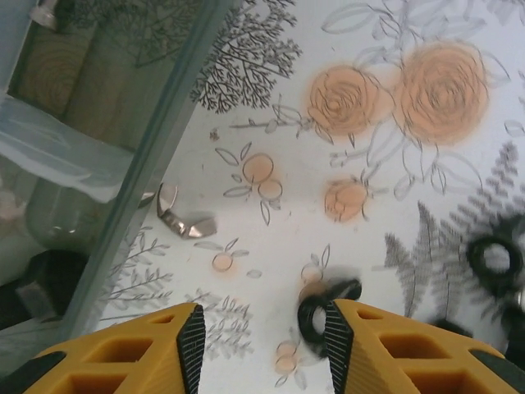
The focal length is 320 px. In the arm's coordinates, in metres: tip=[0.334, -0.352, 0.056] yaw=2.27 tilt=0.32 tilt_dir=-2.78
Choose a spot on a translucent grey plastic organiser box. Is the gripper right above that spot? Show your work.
Translucent grey plastic organiser box: at (174, 108)
Where the gripper would land: (253, 264)
Gap right in the image ~ -0.022 m
Gap up in the image ~ 0.059 m
Image right, in the arm's axes = (cos(yaw), sin(yaw)) = (cos(2.27), sin(2.27)) = (-0.644, 0.765)
Image up, in the arm's axes = (-sin(yaw), cos(yaw)) = (-0.765, -0.644)
Move = gap right * image right + gap up * image up = -0.022 * (-0.644, 0.765) + 0.059 * (-0.765, -0.644) = (-0.031, -0.055) m
Target = tip + move = (0.334, -0.352) + (-0.031, -0.055) = (0.303, -0.407) m
Distance to move = sqrt((-0.031)**2 + (-0.055)**2) = 0.063 m
Lined up (within 0.02 m)? 0.063 >= 0.02, so no
